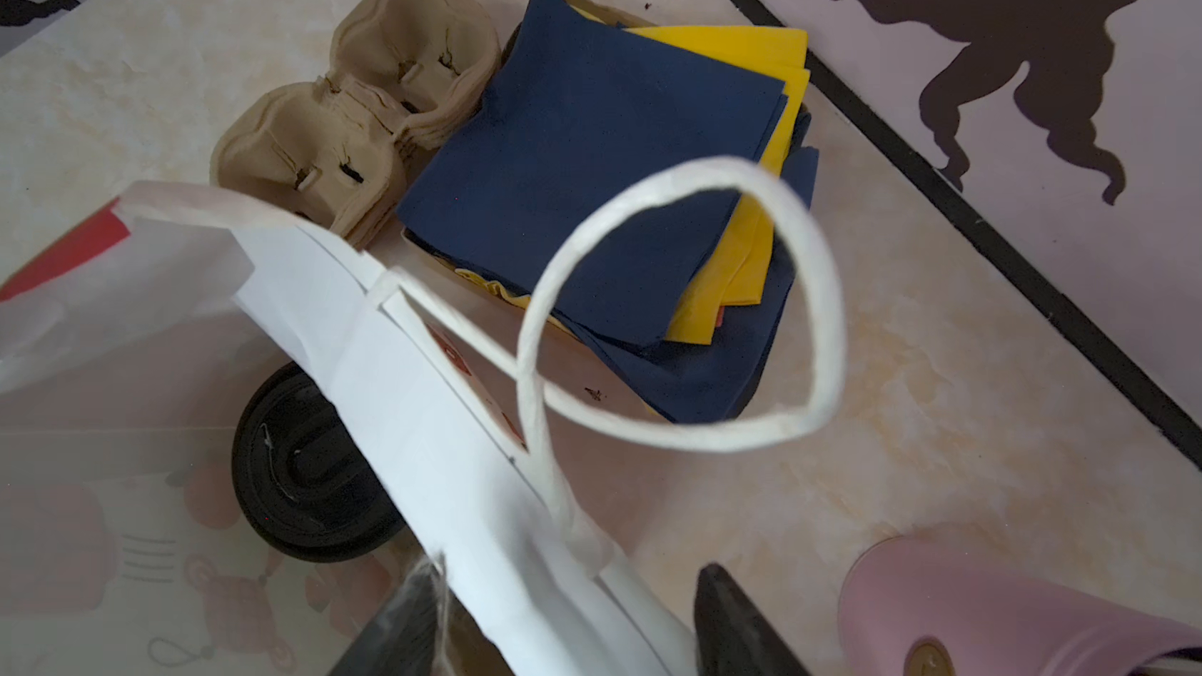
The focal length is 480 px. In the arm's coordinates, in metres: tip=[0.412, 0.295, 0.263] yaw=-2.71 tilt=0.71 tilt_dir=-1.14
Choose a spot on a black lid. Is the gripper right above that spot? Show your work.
Black lid: pixel (318, 506)
Going straight down, the gripper lands at: (558, 488)
Gap right in the picture ≈ -0.102 m
Gap up in the picture ≈ 0.003 m
Picture right, in the arm's axes = (cos(yaw), sin(yaw)) = (cos(-2.71), sin(-2.71)) = (-0.908, -0.418)
Picture up, in the arm's axes = (-sin(yaw), cos(yaw)) = (0.418, -0.908)
Move = gap right × picture right + gap up × picture up = -0.102 × (-0.908, -0.418) + 0.003 × (0.418, -0.908) = (0.094, 0.040) m
Target = tip + move = (0.412, 0.295) + (0.094, 0.040) = (0.506, 0.335) m
Length of the move = √(0.094² + 0.040²) = 0.102 m
Lined up (within 0.02 m)? 0.102 ≥ 0.02, so no
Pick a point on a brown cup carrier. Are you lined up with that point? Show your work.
Brown cup carrier: pixel (322, 146)
Going straight down, the gripper lands at: (558, 488)
Gap right in the picture ≈ -0.172 m
Gap up in the picture ≈ 0.227 m
Picture right, in the arm's axes = (cos(yaw), sin(yaw)) = (cos(-2.71), sin(-2.71)) = (-0.908, -0.418)
Picture up, in the arm's axes = (-sin(yaw), cos(yaw)) = (0.418, -0.908)
Move = gap right × picture right + gap up × picture up = -0.172 × (-0.908, -0.418) + 0.227 × (0.418, -0.908) = (0.251, -0.134) m
Target = tip + move = (0.412, 0.295) + (0.251, -0.134) = (0.663, 0.161) m
Length of the move = √(0.251² + (-0.134)²) = 0.285 m
Lined up (within 0.02 m)? 0.285 ≥ 0.02, so no
